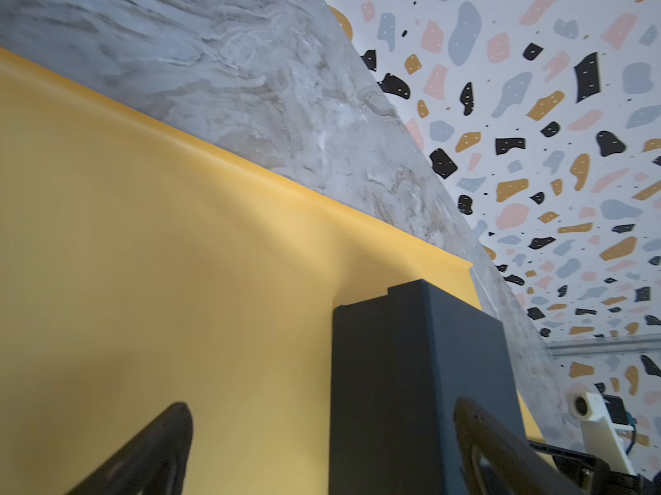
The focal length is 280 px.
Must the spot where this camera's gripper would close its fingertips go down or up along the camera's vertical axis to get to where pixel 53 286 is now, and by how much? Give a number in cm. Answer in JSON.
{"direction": "up", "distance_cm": 4.0}

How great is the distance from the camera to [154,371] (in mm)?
116

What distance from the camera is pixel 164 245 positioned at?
134 millimetres

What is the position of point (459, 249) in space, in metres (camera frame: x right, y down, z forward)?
(0.200, 0.004, 0.437)

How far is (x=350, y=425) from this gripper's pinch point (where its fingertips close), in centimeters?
8.0

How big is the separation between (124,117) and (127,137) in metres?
0.010

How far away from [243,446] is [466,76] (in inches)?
18.30

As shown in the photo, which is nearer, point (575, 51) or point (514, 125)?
point (575, 51)

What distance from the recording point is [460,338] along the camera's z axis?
16.2 centimetres

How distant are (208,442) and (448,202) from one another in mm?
448

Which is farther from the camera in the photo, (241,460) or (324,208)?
(324,208)

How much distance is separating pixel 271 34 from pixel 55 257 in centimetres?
23.2

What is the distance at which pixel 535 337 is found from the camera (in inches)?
25.76

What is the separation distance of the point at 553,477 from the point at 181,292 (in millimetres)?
144

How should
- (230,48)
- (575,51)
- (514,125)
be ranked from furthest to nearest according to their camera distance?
(514,125) → (575,51) → (230,48)

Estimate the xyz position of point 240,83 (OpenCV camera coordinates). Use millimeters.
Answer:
(-65, -111, 202)

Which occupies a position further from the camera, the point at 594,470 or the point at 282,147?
the point at 594,470

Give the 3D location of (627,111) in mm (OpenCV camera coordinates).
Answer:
(390, -168, 380)

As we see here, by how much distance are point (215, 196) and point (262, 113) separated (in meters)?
0.084

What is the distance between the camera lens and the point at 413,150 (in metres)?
0.414

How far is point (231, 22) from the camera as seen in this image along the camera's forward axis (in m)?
0.214

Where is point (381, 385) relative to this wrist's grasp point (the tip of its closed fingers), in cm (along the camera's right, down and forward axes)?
(3.0, 1.8, 5.9)

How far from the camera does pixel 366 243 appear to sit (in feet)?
0.851

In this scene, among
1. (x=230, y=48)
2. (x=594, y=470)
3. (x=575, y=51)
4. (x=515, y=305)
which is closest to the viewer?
(x=230, y=48)

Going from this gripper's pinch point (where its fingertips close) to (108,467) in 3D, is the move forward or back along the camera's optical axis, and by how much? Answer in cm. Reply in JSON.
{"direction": "back", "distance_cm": 2.9}

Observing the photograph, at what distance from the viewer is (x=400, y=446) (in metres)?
0.134

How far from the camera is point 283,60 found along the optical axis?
9.73 inches
